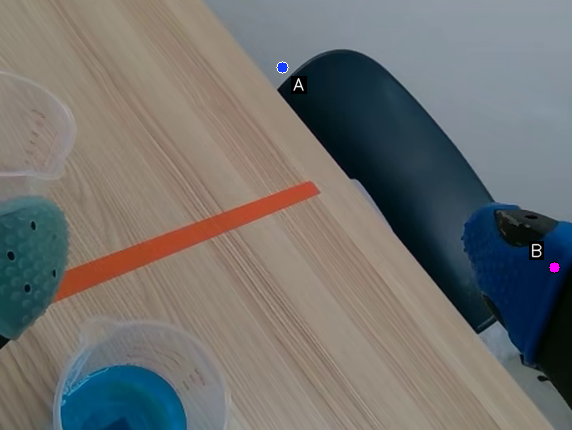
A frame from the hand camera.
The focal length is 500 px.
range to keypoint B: 3.3 inches
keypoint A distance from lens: 48.0 inches
